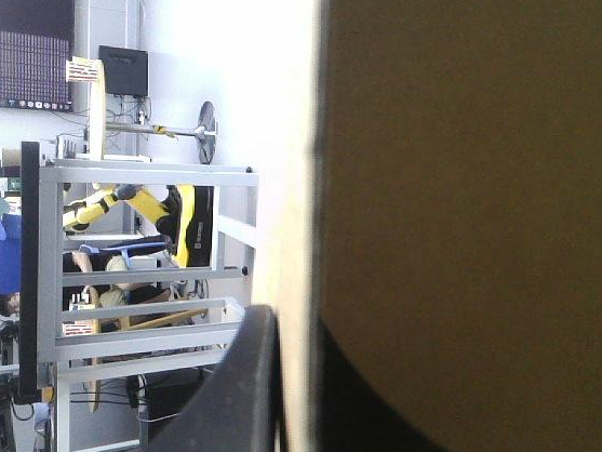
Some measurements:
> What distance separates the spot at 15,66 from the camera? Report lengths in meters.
4.768 meters.
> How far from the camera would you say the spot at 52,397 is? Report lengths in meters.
2.067 meters.
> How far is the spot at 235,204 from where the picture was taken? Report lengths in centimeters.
327.0 centimeters.
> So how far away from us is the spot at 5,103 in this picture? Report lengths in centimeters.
479.1 centimeters.
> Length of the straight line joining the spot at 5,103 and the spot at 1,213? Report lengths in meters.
3.247 meters.
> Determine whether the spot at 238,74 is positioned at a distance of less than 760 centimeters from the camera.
Yep.
